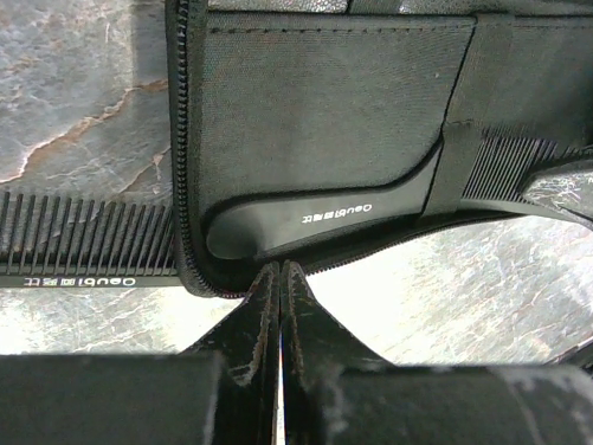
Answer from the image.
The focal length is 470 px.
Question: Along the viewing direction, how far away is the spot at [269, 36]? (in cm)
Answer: Approximately 11.7 centimetres.

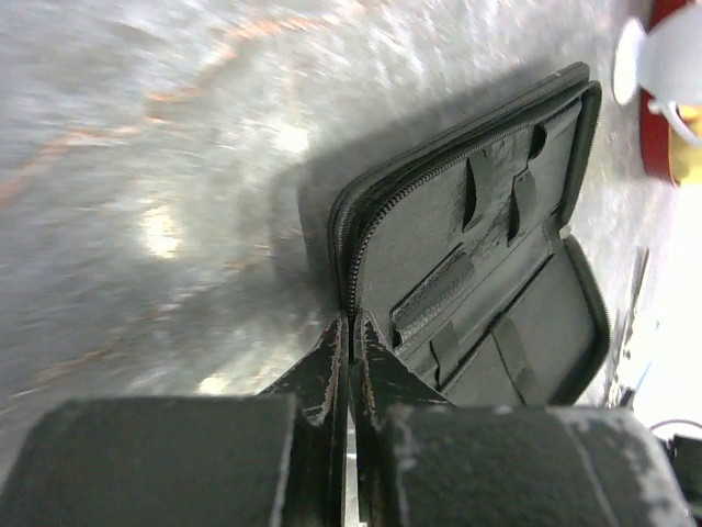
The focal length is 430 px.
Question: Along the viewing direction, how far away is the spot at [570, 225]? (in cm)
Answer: Approximately 34.1 centimetres.

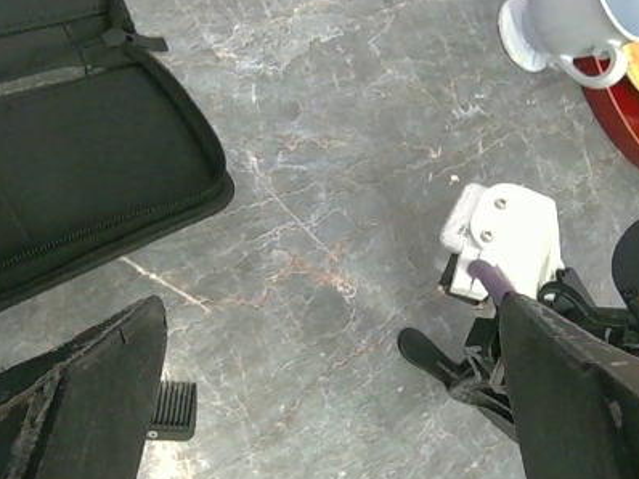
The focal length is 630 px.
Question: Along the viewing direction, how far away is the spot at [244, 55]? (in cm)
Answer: Approximately 37.3 centimetres.

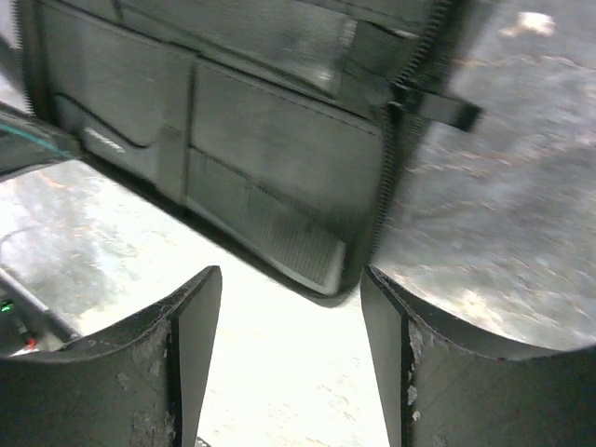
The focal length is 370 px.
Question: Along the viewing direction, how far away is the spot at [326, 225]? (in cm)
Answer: Approximately 15.8 centimetres.

